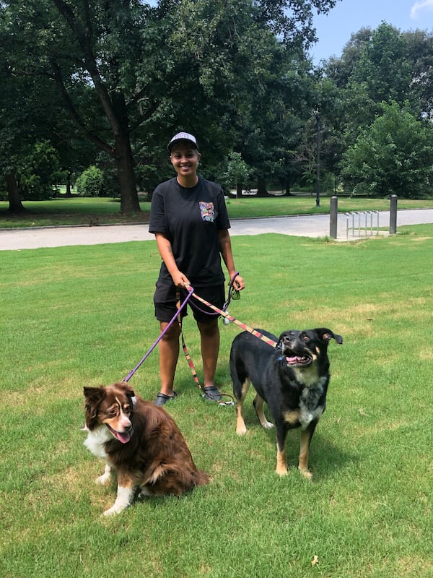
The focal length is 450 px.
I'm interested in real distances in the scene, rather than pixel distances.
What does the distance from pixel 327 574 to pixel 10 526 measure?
187cm

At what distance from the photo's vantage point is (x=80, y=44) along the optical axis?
21.4 meters

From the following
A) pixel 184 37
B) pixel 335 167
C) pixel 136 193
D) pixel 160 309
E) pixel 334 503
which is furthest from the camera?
pixel 335 167

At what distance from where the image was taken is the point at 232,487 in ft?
10.1

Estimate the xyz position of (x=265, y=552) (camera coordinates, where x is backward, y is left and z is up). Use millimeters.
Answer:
(-2508, -269, -1451)

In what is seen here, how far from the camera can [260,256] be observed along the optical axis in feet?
41.4

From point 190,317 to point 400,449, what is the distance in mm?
4223

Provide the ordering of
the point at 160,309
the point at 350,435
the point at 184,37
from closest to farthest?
the point at 350,435, the point at 160,309, the point at 184,37

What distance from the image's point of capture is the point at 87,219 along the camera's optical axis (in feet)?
79.2

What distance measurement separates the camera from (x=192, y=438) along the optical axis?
3693 mm

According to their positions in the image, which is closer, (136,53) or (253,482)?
(253,482)

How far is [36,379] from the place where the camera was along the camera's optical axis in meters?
4.82

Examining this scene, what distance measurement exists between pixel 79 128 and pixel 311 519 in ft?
84.2

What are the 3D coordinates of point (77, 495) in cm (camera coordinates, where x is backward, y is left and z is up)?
(-302, 92, -137)

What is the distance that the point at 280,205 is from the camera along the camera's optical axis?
121 ft

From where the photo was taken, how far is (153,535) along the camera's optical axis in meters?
2.65

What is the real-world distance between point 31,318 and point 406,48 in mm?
62693

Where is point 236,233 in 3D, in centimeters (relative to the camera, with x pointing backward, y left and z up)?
(-1869, -82, 227)

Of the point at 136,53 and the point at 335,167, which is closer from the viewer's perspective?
the point at 136,53

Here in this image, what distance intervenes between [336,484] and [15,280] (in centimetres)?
855

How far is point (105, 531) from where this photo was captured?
2.67 meters

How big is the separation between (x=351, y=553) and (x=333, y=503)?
16.4 inches
